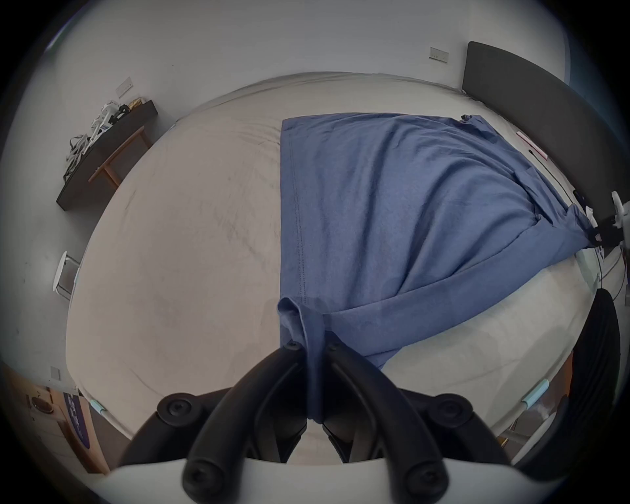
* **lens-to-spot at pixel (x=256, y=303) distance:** 160 mm.
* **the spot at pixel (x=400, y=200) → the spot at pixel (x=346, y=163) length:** 95 mm.
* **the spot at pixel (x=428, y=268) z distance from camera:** 147 mm.
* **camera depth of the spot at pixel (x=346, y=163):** 236 mm.
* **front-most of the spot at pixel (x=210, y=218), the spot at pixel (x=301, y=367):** The spot at pixel (x=301, y=367).
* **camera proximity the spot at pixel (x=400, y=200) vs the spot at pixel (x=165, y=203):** The spot at pixel (x=400, y=200).
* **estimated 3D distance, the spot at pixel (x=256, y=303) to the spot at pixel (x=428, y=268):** 159 mm.
